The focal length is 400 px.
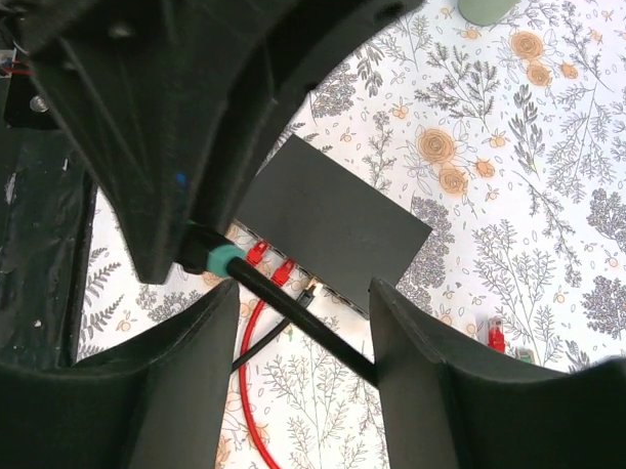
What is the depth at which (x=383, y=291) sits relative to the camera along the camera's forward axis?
12.7cm

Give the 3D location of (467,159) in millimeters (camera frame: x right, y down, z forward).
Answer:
(161, -78, 419)

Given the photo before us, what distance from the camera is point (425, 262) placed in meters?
0.38

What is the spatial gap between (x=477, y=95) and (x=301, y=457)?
402 mm

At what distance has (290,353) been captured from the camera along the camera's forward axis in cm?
35.1

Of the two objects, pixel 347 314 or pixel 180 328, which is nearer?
pixel 180 328

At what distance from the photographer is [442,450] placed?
6.8 centimetres

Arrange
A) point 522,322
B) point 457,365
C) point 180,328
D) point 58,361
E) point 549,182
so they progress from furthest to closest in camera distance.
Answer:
point 549,182
point 522,322
point 58,361
point 180,328
point 457,365

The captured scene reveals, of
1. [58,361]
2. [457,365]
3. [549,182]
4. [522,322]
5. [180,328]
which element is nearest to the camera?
[457,365]

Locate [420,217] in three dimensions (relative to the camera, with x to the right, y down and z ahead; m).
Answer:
(0.105, -0.017, 0.396)

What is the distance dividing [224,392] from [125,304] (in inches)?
10.59

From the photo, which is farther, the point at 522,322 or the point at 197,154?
the point at 522,322

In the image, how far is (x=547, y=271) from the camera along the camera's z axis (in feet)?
1.29

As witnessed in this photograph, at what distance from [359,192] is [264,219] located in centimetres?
9.0

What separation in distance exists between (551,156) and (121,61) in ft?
1.46

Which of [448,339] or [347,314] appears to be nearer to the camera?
[448,339]

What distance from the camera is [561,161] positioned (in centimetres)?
42.8

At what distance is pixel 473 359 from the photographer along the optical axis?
7.6 cm

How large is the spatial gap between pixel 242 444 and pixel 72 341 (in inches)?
6.65

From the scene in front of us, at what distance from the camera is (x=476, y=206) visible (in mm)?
405

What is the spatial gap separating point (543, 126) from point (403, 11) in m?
0.41

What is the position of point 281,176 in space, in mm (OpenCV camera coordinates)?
(-29, -53, 368)

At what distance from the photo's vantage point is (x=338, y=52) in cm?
11.3
